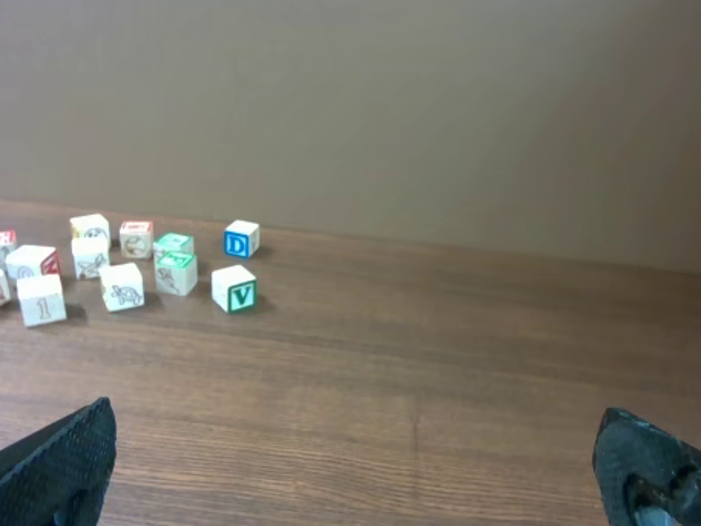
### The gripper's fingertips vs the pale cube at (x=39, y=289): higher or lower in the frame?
lower

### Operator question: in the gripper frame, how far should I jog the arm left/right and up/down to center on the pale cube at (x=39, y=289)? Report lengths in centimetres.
left by 25.7 centimetres / down by 12.4 centimetres

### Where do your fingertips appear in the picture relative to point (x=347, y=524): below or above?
above

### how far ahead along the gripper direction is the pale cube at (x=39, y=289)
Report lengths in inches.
10.8 inches

